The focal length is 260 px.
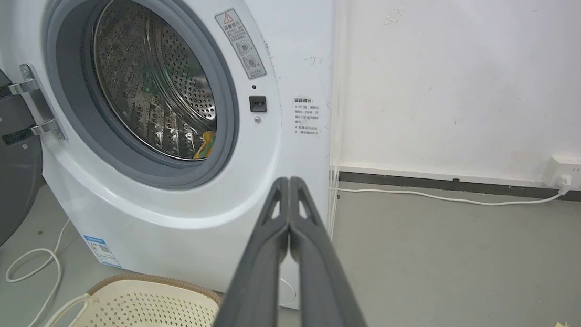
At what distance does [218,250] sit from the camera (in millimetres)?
500

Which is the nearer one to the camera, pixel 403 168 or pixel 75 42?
pixel 75 42

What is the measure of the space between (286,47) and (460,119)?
2.316 feet

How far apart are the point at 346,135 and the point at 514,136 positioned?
490 mm

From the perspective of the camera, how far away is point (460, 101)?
0.75m

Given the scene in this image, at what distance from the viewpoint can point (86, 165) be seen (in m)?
0.49

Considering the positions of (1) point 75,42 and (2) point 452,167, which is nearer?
(1) point 75,42

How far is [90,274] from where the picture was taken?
26.74 inches

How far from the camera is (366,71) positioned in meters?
0.77

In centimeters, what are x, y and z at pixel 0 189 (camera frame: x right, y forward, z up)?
(-50.1, 40.4, -4.4)

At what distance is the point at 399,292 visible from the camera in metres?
0.61

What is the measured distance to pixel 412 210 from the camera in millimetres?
832

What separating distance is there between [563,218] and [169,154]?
112.5 cm

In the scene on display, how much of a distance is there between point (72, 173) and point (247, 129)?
40.4 centimetres

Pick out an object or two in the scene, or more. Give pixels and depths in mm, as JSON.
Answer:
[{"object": "wall plug", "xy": [567, 172], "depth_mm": 758}]

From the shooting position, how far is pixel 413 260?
26.69 inches

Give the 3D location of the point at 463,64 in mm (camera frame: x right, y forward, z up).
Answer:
(466, 700, 268)

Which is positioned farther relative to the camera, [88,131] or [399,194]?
[399,194]
